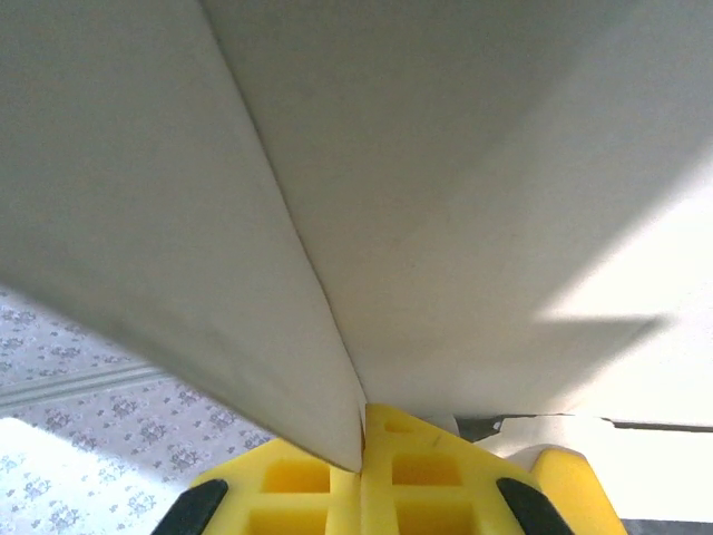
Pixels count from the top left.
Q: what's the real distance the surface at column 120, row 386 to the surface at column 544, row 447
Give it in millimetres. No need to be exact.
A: 898 mm
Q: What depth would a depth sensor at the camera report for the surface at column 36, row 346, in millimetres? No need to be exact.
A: 766 mm
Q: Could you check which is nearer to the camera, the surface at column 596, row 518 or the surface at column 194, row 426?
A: The surface at column 596, row 518
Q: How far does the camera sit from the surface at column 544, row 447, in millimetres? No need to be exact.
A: 144 mm
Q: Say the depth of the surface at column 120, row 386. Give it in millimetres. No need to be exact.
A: 849 mm
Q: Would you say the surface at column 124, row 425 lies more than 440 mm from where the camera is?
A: Yes
